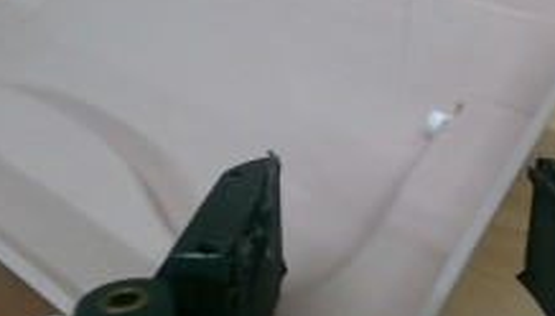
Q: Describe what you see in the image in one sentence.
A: Dark gripper fingers are over a pale, shallow tray-like container with a small white object near its right side, and a wood-coloured surface shows beyond the edge.
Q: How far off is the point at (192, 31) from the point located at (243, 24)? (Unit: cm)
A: 1.7 cm.
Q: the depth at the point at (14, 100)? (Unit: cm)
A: 17.0 cm.
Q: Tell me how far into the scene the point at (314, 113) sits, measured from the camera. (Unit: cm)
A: 14.6 cm.
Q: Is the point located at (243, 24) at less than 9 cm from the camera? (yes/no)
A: No.
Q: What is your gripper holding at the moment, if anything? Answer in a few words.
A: Nothing, it looks empty.
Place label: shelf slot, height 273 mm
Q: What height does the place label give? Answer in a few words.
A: 273 mm
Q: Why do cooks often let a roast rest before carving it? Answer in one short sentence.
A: Resting helps the meat keep more of its juices when it is cut.
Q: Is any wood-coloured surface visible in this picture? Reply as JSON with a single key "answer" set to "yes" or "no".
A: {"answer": "yes"}
